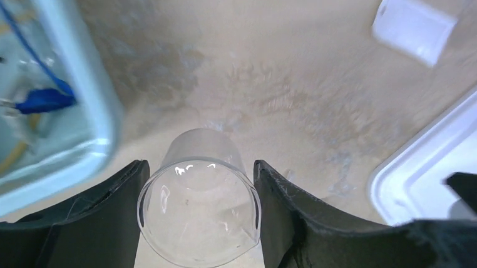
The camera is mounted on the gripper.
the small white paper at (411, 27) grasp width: 6.3 centimeters.
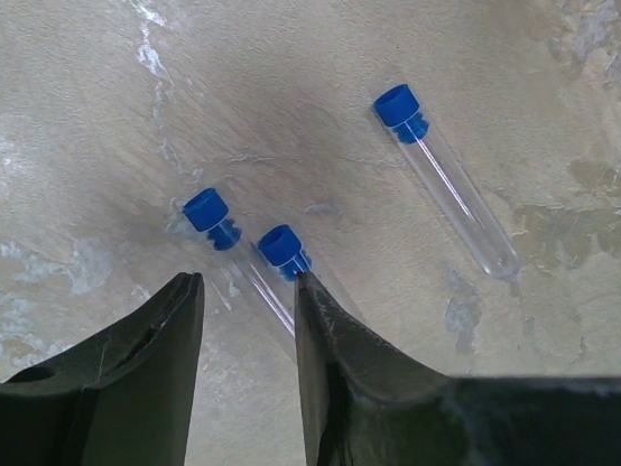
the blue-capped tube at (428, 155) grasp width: 1.4 centimeters.
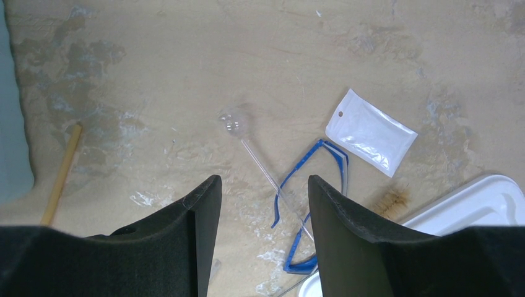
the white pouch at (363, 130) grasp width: 5.7 centimeters.
